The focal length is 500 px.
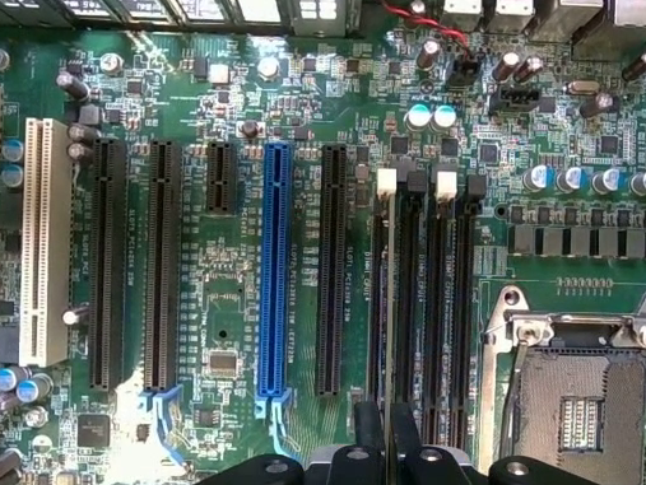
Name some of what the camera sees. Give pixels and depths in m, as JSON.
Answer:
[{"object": "empty processor socket", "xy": [582, 415], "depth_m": 0.180}, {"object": "white-tipped latches", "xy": [385, 185], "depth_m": 0.169}, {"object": "motherboard", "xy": [231, 336], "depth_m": 0.187}]

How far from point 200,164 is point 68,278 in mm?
64

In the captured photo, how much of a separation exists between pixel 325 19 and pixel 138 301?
0.12 metres

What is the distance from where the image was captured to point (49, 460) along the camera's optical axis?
0.612 ft

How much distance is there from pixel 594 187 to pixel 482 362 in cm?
7.8

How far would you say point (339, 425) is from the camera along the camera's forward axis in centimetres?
18.4

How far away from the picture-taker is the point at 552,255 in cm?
18.1

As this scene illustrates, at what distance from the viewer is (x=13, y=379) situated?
0.18m

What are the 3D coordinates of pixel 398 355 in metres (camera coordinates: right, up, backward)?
(0.028, -0.042, -0.183)

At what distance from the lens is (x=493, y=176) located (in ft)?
0.61

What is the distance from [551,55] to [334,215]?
102 millimetres

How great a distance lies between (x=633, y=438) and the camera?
17.9 centimetres

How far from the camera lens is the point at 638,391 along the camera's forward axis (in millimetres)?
180

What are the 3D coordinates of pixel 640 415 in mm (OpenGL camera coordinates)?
(120, -65, -180)

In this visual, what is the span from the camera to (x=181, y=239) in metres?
0.19
